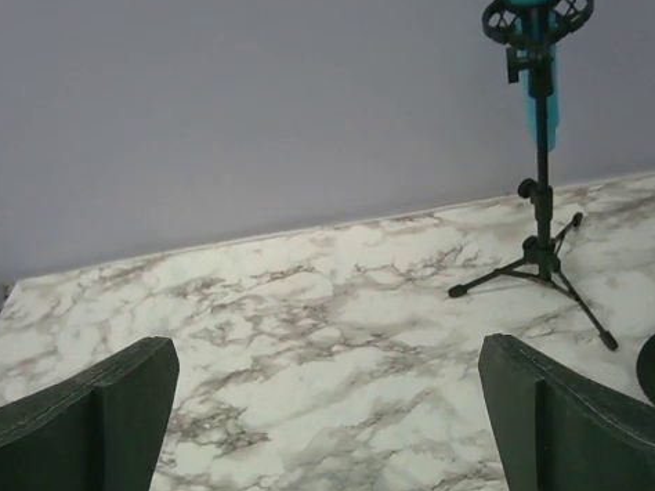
Tell me which of the spot at pixel column 476, row 187 and the spot at pixel column 122, row 7 is more distant from the lens.
spot at pixel column 476, row 187
Is the separation between the spot at pixel column 610, row 114 and the camera under 360 mm?
No
From where the camera sits, does the spot at pixel column 499, row 363 lie nearer than the spot at pixel column 270, row 452?
Yes
Depth reading at the spot at pixel column 480, row 155? Give it in millimeters.
721
